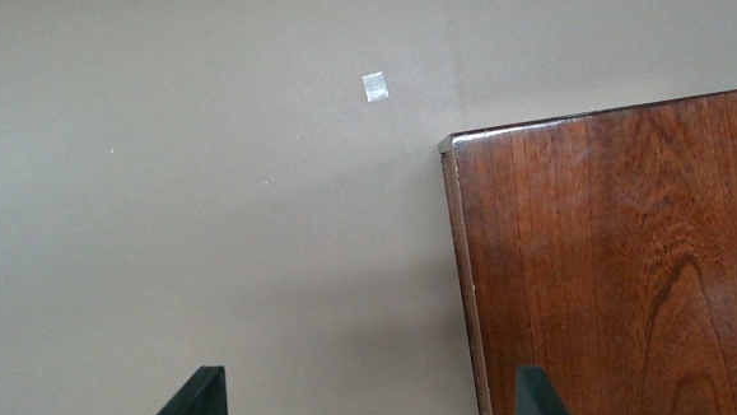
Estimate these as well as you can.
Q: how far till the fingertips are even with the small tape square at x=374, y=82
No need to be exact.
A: Close to 40 cm.
